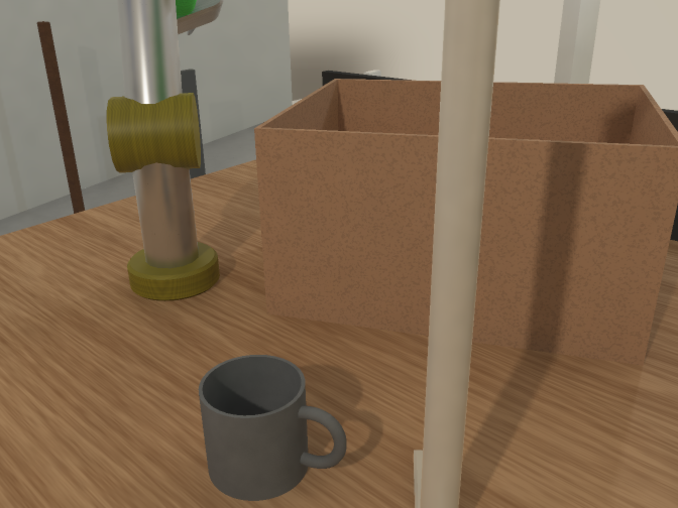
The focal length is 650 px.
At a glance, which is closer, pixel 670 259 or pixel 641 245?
pixel 641 245

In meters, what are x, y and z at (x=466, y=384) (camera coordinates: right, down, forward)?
(0.078, 0.080, 0.402)

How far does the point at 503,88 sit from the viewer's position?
0.873 metres

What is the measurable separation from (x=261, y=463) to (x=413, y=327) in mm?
280

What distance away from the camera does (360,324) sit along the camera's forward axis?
0.733 m

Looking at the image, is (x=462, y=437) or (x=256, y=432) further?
(x=256, y=432)

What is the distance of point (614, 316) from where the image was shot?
2.129 ft

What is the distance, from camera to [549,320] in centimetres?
66.9

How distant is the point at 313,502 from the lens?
1.633 feet

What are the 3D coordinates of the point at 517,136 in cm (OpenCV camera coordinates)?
(23.9, -15.8, 89.3)

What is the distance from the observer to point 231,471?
0.490 m

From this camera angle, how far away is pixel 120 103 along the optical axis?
0.726m

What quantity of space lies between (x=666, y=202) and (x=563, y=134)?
1.000 ft

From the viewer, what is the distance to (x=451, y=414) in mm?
405

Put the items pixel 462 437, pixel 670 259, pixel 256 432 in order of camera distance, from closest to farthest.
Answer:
pixel 462 437 < pixel 256 432 < pixel 670 259

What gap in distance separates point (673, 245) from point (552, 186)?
0.410 m

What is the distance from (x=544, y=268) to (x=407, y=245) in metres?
0.135

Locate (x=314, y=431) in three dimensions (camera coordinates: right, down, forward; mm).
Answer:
(-22, 156, 572)

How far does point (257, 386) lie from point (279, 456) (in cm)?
7.7

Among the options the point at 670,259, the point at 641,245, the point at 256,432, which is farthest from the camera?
the point at 670,259

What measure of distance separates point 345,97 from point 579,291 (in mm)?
448

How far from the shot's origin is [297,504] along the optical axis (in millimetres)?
496
